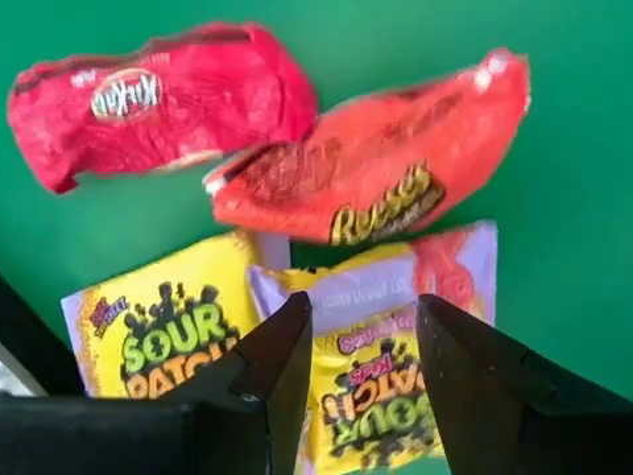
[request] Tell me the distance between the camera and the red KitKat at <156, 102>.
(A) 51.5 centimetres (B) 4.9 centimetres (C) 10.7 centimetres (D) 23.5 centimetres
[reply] C
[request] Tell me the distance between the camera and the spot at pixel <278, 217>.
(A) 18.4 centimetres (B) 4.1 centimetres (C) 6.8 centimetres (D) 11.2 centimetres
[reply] D
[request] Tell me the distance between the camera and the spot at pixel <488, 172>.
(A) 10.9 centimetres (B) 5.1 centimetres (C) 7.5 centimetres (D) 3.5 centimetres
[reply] A
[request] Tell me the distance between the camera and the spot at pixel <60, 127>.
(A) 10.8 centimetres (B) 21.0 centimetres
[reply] A
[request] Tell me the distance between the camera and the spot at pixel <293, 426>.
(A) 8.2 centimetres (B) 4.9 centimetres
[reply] A
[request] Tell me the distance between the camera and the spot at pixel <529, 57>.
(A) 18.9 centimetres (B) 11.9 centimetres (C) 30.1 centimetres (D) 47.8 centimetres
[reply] B
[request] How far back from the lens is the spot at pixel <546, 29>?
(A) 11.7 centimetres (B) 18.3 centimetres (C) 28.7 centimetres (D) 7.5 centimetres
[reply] A
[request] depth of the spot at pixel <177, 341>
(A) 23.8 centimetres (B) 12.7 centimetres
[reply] B
